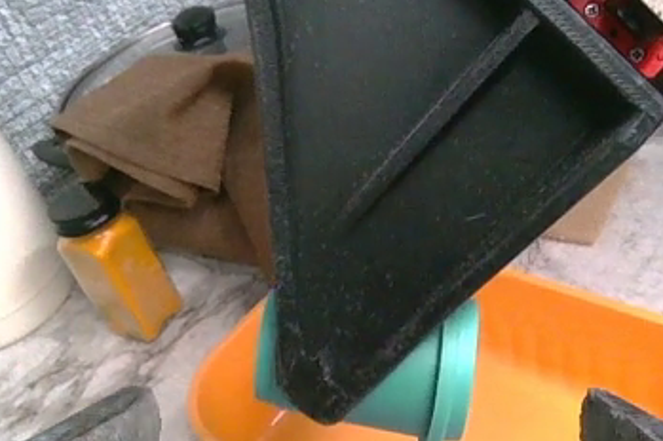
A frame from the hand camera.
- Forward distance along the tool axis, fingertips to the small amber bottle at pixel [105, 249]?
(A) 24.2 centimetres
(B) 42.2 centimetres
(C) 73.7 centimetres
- A
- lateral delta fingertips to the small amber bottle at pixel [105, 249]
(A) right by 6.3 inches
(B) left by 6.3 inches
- B
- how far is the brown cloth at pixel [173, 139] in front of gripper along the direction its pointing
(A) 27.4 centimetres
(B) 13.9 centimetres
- A
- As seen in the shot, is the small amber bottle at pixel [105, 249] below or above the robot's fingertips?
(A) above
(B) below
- A
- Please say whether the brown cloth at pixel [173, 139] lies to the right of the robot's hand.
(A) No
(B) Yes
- A
